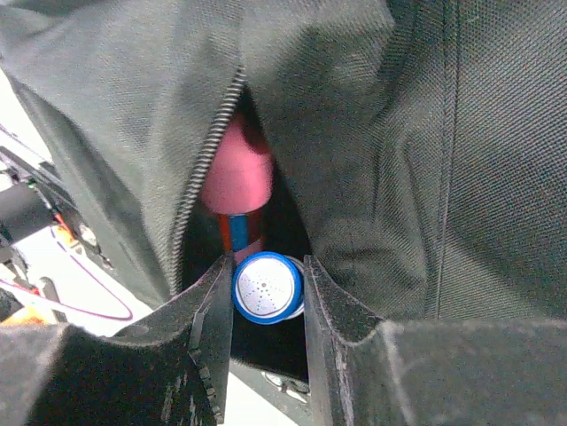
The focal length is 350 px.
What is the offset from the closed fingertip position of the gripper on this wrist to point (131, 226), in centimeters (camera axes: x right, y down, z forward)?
(-9.6, -1.2, 7.8)

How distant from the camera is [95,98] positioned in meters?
0.134

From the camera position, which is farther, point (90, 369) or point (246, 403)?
point (246, 403)

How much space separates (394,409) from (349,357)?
1.7 cm

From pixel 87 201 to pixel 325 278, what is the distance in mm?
201

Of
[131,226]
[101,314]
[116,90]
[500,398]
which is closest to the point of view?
[500,398]

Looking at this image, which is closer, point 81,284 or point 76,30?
point 76,30

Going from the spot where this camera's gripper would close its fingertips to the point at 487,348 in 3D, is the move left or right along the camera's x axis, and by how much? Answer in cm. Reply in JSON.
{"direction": "right", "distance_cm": 2.5}

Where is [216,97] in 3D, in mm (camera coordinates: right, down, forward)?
(-21, -36, 105)

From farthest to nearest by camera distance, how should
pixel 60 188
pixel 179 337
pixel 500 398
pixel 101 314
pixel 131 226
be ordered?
1. pixel 101 314
2. pixel 60 188
3. pixel 131 226
4. pixel 179 337
5. pixel 500 398

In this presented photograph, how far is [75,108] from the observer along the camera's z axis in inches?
5.56

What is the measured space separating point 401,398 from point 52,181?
19.22 inches

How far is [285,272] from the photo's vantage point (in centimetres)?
13.2

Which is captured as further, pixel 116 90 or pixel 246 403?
pixel 246 403

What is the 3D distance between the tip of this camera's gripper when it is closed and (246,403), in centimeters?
35.5

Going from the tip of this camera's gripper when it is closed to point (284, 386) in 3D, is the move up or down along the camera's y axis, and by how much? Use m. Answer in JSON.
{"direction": "down", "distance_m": 0.150}

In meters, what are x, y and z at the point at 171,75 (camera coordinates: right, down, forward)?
(-0.038, -0.046, 0.113)

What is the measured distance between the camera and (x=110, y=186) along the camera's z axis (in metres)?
0.225

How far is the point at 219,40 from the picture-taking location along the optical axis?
0.333ft

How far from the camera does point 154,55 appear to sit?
0.117 meters

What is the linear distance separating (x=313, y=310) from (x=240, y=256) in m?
0.074

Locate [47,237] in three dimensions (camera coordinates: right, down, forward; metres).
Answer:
(-0.384, 0.035, 0.551)

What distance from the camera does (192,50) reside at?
0.107 m

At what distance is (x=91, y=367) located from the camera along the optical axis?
0.038 meters

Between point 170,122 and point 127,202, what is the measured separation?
0.128 metres

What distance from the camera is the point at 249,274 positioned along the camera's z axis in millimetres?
134

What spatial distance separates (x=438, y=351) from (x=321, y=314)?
56mm
